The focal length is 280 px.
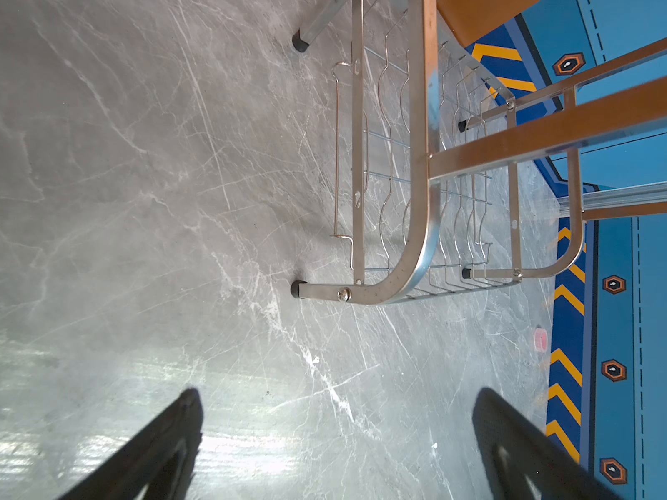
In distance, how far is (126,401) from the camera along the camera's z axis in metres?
0.191

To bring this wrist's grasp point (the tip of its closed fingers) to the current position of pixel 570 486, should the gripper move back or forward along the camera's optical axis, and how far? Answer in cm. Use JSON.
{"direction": "back", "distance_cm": 3.5}

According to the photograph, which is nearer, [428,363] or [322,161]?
[322,161]

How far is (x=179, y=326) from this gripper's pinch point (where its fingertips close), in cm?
16.2

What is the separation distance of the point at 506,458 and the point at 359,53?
0.240 metres

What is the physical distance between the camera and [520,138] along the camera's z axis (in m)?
0.110

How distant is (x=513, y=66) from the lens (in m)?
0.519

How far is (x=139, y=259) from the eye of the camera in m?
0.197

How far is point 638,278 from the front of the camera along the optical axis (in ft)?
2.191

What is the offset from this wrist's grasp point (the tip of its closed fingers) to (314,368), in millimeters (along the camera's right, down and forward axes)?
(-21, 59, 183)

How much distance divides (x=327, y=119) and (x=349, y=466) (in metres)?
0.346

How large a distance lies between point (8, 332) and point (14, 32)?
161 millimetres

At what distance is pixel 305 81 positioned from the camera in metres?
0.281

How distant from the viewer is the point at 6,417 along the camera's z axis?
160 mm

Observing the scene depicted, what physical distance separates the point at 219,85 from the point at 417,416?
41.5 cm

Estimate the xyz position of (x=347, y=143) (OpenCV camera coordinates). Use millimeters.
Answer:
(16, -112, 313)

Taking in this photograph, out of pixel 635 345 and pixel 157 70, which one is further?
pixel 635 345

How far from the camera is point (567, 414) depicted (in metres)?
0.679

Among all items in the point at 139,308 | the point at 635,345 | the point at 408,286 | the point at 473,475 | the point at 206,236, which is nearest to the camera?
the point at 408,286

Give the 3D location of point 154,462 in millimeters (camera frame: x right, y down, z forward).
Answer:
(-43, 48, 70)

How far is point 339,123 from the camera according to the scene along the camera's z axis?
0.307 metres

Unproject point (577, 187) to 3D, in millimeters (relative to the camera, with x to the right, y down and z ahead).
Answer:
(297, -71, 333)

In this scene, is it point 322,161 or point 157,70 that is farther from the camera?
point 322,161

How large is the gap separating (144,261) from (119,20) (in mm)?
155

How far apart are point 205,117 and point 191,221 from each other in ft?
0.258

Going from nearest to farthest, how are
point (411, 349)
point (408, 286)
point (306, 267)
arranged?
point (408, 286) < point (306, 267) < point (411, 349)

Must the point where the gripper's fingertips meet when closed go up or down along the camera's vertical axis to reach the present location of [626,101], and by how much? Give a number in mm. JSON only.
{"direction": "up", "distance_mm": 93}
